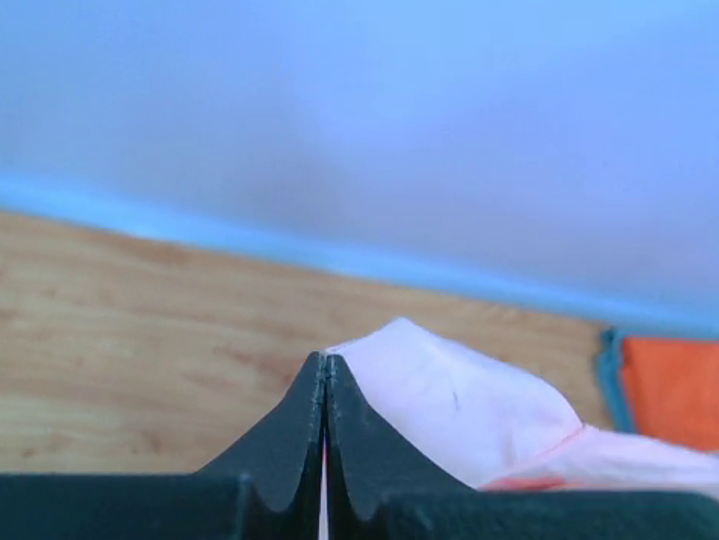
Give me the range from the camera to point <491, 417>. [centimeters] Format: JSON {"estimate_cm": 34.3}
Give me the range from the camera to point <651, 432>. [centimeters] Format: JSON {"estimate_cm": 74.8}
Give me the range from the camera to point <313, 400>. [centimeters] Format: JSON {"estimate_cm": 11.4}
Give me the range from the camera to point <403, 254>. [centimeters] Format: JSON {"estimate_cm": 78.2}
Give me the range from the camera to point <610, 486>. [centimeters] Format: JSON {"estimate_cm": 35.3}
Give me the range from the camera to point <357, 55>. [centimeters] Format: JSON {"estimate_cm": 53.2}
